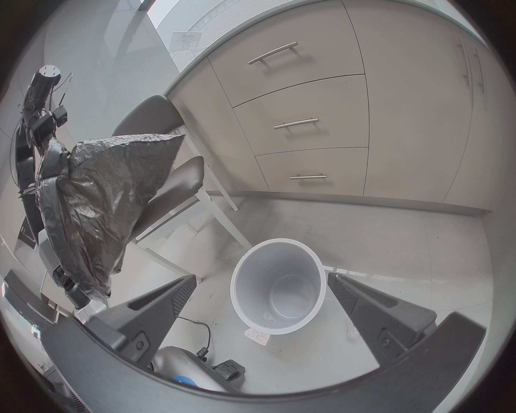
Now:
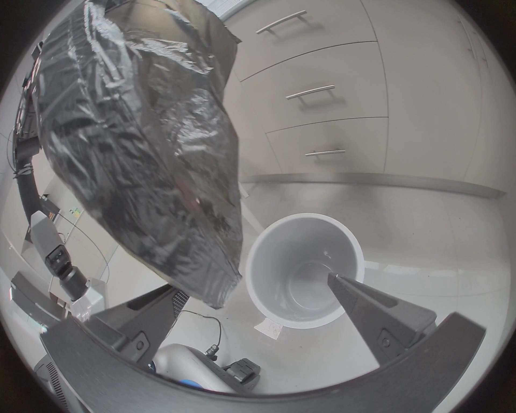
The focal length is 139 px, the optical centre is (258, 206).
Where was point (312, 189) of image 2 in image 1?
[297, 206]
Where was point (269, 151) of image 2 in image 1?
[258, 171]
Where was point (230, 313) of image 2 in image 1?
[218, 319]
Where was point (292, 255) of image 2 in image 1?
[274, 270]
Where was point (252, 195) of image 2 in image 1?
[242, 209]
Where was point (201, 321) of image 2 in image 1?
[192, 327]
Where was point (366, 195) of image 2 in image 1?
[346, 214]
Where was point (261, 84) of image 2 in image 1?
[251, 111]
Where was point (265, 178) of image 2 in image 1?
[254, 193]
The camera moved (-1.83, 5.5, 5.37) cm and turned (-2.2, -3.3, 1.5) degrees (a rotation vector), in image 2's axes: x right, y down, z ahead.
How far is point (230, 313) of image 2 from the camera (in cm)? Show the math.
Match in image 1: (218, 319)
Lens distortion: too large to triangulate
Estimated depth ≈ 44.8 cm
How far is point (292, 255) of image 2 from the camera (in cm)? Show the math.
Match in image 1: (274, 270)
Lens distortion: small
Without the rotation = (274, 270) rotated by (2.2, 3.3, -1.5) degrees = (283, 264)
Disparity in x = 283 − 292 = -9 px, too small to triangulate
Estimated depth ≈ 40.9 cm
